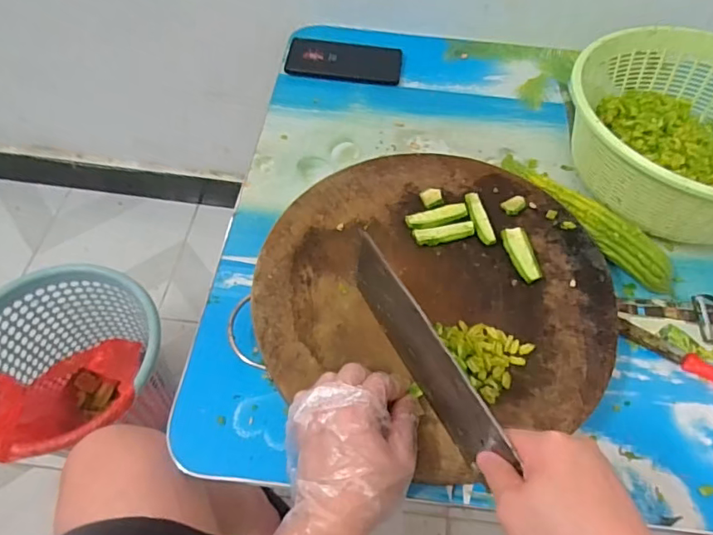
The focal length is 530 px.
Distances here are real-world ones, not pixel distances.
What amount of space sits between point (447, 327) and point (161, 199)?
94.4 cm

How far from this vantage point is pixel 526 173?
0.608 meters

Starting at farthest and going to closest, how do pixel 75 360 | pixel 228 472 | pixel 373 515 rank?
pixel 75 360
pixel 228 472
pixel 373 515

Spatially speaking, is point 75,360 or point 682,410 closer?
point 682,410

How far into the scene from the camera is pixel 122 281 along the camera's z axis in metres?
0.788

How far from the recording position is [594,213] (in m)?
0.560

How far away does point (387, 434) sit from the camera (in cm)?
39.7

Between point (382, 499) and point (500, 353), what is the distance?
0.170 meters

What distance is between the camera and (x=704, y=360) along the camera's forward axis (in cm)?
52.2

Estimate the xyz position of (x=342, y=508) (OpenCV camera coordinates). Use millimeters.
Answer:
(-9, 161, 353)

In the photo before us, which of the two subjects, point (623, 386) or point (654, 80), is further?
point (654, 80)

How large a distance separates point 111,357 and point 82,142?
0.565m

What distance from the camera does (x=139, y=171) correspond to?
1182 millimetres

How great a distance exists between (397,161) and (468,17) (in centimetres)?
30.4

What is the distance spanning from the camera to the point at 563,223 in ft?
1.781

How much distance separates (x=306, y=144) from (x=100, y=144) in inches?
26.93

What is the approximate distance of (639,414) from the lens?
0.489 metres

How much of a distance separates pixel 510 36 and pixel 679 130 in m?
0.285

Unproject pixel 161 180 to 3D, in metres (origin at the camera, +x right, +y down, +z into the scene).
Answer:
(-0.436, -0.194, 1.199)

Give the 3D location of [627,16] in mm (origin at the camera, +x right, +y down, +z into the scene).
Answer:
(381, -354, 727)

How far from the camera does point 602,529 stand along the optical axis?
10.62 inches

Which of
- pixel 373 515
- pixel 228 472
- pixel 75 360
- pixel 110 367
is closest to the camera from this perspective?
pixel 373 515

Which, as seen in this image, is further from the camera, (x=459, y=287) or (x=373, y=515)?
(x=459, y=287)
